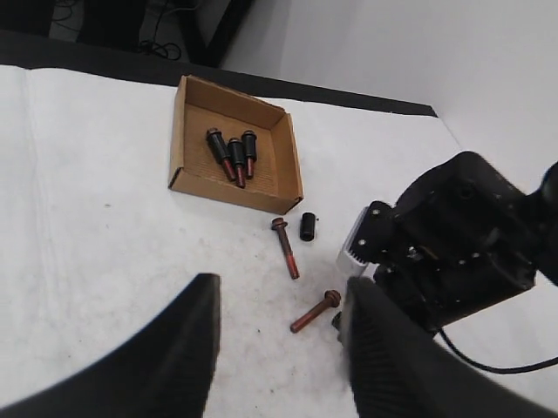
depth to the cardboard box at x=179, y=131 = 19.1 inches
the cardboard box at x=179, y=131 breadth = 6.3 inches
